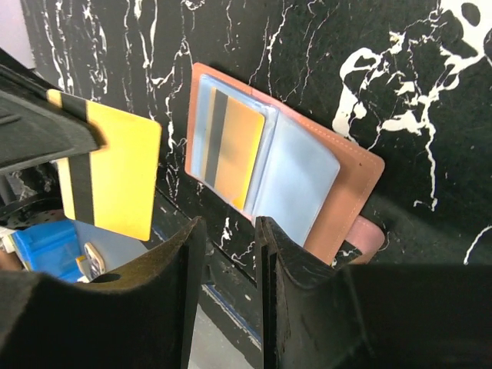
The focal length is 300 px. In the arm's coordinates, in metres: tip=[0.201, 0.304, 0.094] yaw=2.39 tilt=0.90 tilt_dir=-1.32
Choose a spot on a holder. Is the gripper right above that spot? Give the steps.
Holder: pixel (350, 181)
Where the gripper would land: (304, 184)
Offset right in the picture ≈ 0.025 m
Offset up in the picture ≈ 0.008 m
Picture right, in the arm's axes = (cos(yaw), sin(yaw)) = (cos(2.39), sin(2.39)) = (-0.731, 0.683)
Picture up, in the arm's axes = (-sin(yaw), cos(yaw)) = (-0.683, -0.731)
Move = offset right · picture right + offset up · picture up = 0.025 · (-0.731, 0.683) + 0.008 · (-0.683, -0.731) = (-0.024, 0.011) m
Target = tip + move = (0.201, 0.304) + (-0.024, 0.011) = (0.177, 0.315) m
Length of the move = √((-0.024)² + 0.011²) = 0.026 m
Lined up (within 0.02 m)? 0.026 ≥ 0.02, so no
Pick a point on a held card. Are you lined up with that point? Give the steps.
Held card: pixel (116, 181)
Where the gripper would land: (304, 184)
Offset right in the picture ≈ -0.057 m
Offset up in the picture ≈ 0.013 m
Picture right, in the arm's axes = (cos(yaw), sin(yaw)) = (cos(2.39), sin(2.39)) = (-0.731, 0.683)
Picture up, in the arm's axes = (-sin(yaw), cos(yaw)) = (-0.683, -0.731)
Move = offset right · picture right + offset up · picture up = -0.057 · (-0.731, 0.683) + 0.013 · (-0.683, -0.731) = (0.033, -0.048) m
Target = tip + move = (0.201, 0.304) + (0.033, -0.048) = (0.234, 0.256) m
Length of the move = √(0.033² + (-0.048)²) = 0.058 m
Lined up (within 0.02 m)? 0.058 ≥ 0.02, so no
